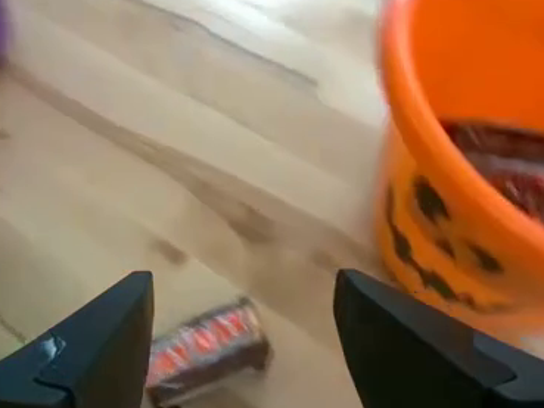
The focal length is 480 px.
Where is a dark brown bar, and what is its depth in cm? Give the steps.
Position in the image: (207, 349)
Endpoints: (189, 322), (215, 383)
Span in pixels = sqrt((215 - 189)**2 + (383 - 322)**2) = 66 px
Real span ~ 3.0 cm
Distance = focal length * real span / span in pixels = 480 * 3.0 / 66 = 21.8 cm
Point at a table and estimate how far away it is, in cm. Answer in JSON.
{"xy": [186, 128], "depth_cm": 30.2}
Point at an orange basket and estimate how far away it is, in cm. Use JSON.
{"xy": [509, 231], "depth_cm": 12.4}
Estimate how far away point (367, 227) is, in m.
0.267
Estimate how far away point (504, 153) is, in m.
0.207
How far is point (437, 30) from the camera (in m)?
0.194
